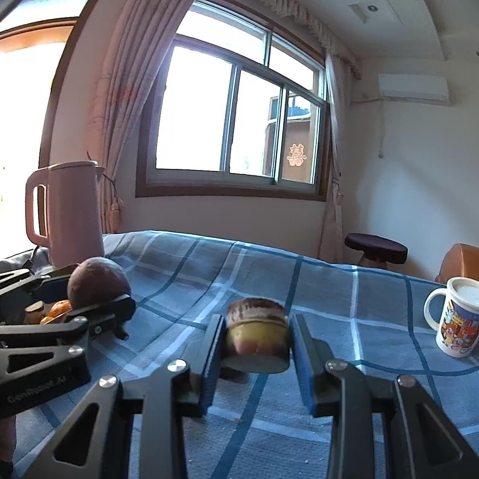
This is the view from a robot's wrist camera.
From the camera's angle, does the pink kettle at <74, 237> head right if it's pushed away from the cut stub at <257, 337>?
no

After rotating the image 360 degrees, is the cut stub at <257, 337> on the left or right of the round dark stool at <380, 250>?
left

If the round dark stool at <380, 250> were pushed to the right in the image, would it end up nearer the photo's centre?
no

Which half of the photo should I crop off to remove the pink kettle at <74, 237>, left or right?
left

For an observer way out past the cut stub at <257, 337> and the pink kettle at <74, 237>, facing the camera, which would be the foreground object, the cut stub at <257, 337> or the pink kettle at <74, 237>?
the pink kettle

Suppose the image is mirrored top-to-bottom; is the round dark stool at <380, 250> then positioned lower in it than the cut stub at <257, 337>?
yes

